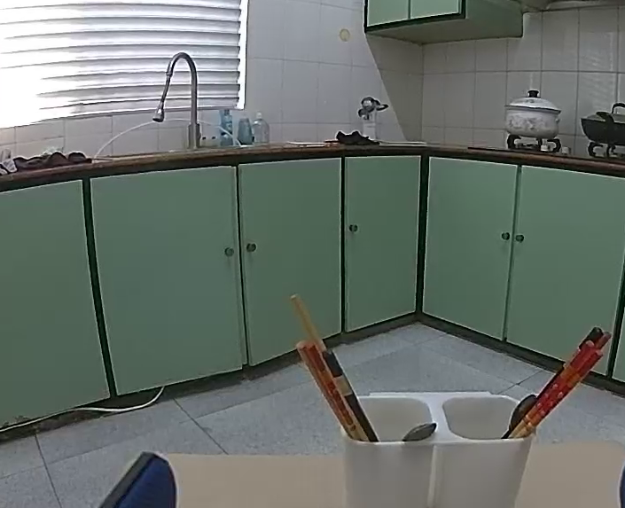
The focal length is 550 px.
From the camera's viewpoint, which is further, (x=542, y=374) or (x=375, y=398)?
(x=542, y=374)

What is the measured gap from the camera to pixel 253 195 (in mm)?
1802

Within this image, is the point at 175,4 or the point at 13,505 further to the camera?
the point at 175,4

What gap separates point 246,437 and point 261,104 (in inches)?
58.57

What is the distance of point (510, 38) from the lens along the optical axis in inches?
95.35

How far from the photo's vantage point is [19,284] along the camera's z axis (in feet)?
4.657

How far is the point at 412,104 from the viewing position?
2.916 metres

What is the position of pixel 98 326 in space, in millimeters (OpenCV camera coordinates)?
(-664, 207, 1582)

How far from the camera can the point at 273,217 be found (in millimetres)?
1861

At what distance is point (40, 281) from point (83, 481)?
22.64 inches

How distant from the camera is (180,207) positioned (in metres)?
1.663

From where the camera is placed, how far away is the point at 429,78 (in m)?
2.897

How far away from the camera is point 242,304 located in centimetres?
184.1

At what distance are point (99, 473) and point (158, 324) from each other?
0.525 m

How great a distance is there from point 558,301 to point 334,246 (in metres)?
0.853

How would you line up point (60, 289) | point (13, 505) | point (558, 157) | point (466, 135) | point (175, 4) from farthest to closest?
1. point (466, 135)
2. point (175, 4)
3. point (558, 157)
4. point (60, 289)
5. point (13, 505)

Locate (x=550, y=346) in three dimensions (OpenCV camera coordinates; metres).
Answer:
(0.872, 0.332, 1.846)
